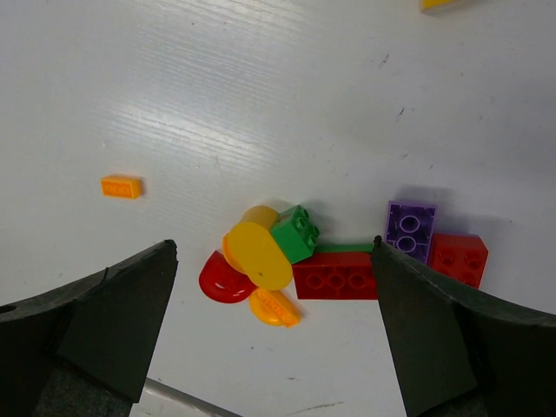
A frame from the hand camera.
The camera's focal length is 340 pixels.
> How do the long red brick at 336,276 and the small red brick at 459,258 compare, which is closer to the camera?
The small red brick.
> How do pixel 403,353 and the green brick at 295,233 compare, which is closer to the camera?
Pixel 403,353.
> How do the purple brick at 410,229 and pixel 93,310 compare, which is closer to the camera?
Pixel 93,310.
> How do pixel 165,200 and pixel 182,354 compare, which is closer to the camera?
Pixel 165,200.
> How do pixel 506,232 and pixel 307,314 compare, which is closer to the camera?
Pixel 506,232.
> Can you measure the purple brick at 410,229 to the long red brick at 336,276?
64 mm.
